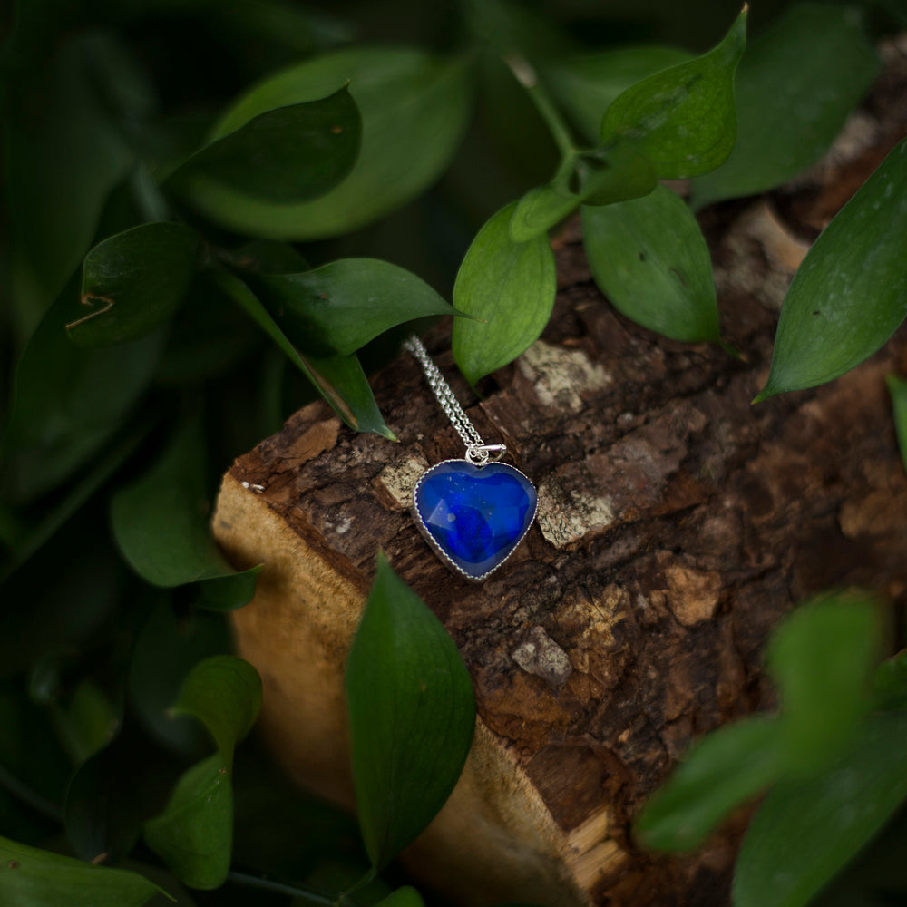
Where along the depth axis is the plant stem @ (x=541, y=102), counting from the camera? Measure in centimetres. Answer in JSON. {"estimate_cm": 21.5}
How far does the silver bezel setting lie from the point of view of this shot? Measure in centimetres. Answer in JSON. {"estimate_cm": 18.8}
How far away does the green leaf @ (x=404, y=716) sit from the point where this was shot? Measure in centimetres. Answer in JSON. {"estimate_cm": 16.8}
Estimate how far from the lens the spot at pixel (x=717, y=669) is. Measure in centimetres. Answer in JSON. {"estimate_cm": 19.5}
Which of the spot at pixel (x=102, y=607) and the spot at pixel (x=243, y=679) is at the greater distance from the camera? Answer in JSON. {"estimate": "spot at pixel (x=102, y=607)"}
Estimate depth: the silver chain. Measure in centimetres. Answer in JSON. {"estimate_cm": 19.6}
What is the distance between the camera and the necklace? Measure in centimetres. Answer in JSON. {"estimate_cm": 18.7}
